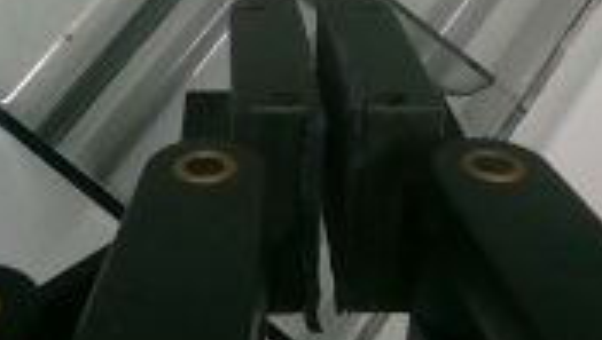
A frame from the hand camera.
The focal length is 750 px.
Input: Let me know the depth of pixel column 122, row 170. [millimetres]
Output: 150 millimeters
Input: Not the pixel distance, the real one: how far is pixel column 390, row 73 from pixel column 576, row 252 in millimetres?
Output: 30 millimeters
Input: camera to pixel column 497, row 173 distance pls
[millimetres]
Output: 78 millimeters
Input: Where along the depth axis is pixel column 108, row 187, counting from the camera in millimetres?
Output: 150 millimeters
